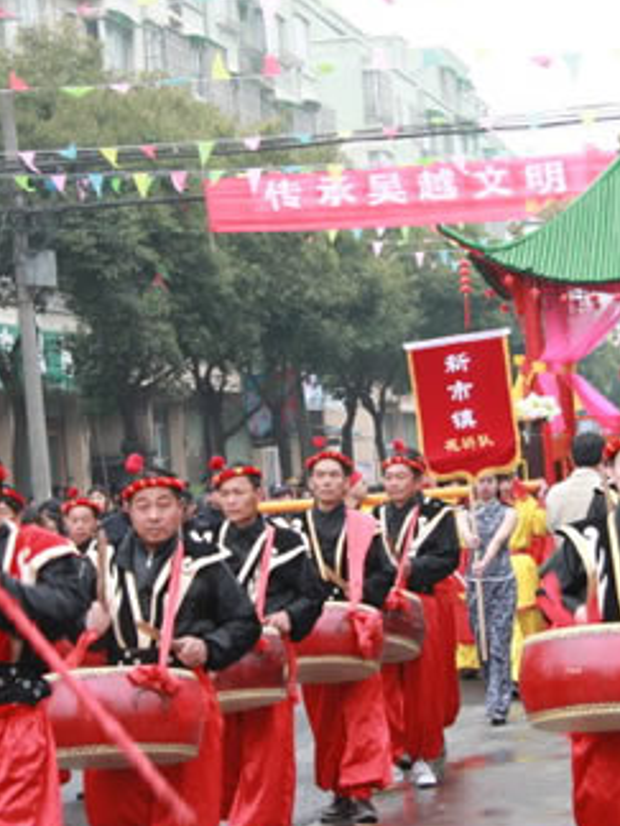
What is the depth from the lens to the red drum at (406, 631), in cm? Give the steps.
Edge pixels: (403, 589), (403, 663)
Actual span across the view ≈ 39.2 cm
Span in the image = 663 - 589 = 74 px
Focal length ≈ 1910 px
Distance from the camera = focal length × actual span / span in the image = 1910 × 39.2 / 74 = 1011.8 cm
